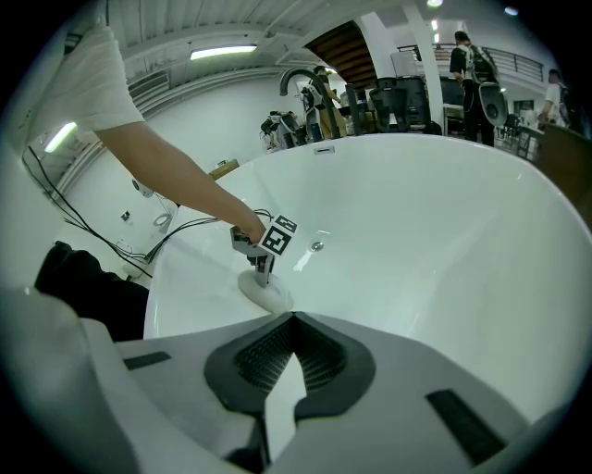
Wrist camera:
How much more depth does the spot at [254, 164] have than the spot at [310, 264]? about 30.3 centimetres
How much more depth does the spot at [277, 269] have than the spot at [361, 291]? about 23.3 centimetres
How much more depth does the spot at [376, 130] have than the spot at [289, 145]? about 98.7 centimetres
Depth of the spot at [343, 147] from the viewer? about 46.5 centimetres
